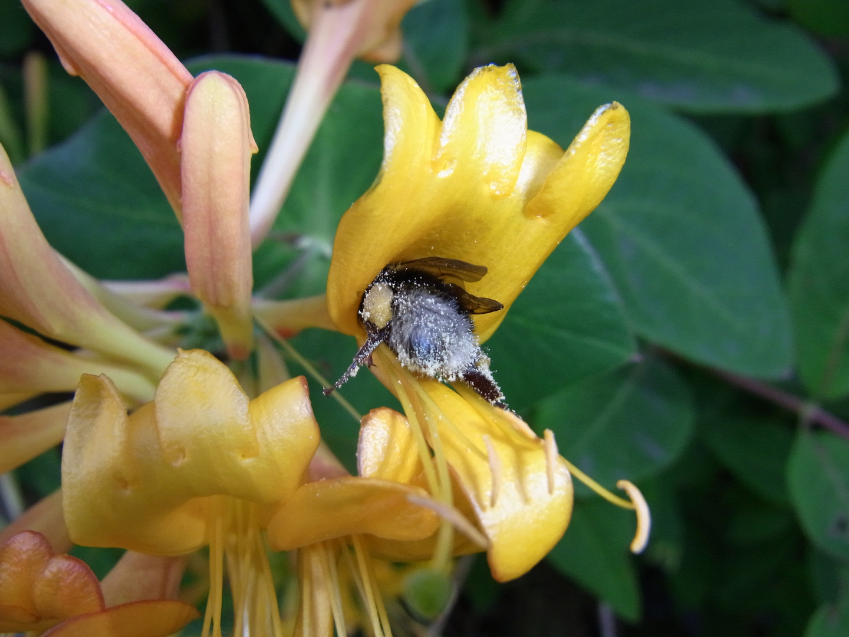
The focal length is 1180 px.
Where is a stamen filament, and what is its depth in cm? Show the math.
Position in the image: (309, 368)
Edges: (256, 318), (361, 420)
Span in pixels = sqrt((361 - 256)**2 + (420 - 318)**2) = 146 px
Physical span ~ 1.3 cm
Distance = focal length * physical span / span in pixels = 1180 * 1.3 / 146 = 10.5 cm
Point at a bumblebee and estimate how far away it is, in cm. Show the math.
Position in the image: (428, 322)
Edges: (372, 282), (506, 406)
Span in pixels = sqrt((506 - 372)**2 + (406 - 282)**2) = 183 px
Physical span ~ 1.5 cm
Distance = focal length * physical span / span in pixels = 1180 * 1.5 / 183 = 9.7 cm
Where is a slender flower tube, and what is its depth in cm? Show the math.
Position in the image: (218, 203)
Edges: (210, 71), (233, 356)
Span in pixels = sqrt((233 - 210)**2 + (356 - 71)**2) = 286 px
Physical span ~ 2.2 cm
Distance = focal length * physical span / span in pixels = 1180 * 2.2 / 286 = 9.1 cm
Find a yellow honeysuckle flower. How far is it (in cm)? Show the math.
Position in the image: (501, 235)
Edges: (467, 77), (497, 578)
Span in pixels = sqrt((497 - 467)**2 + (578 - 77)**2) = 502 px
Physical span ~ 3.7 cm
Distance = focal length * physical span / span in pixels = 1180 * 3.7 / 502 = 8.7 cm
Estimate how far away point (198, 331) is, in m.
0.12
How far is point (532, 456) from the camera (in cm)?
9.0
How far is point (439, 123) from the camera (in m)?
0.09
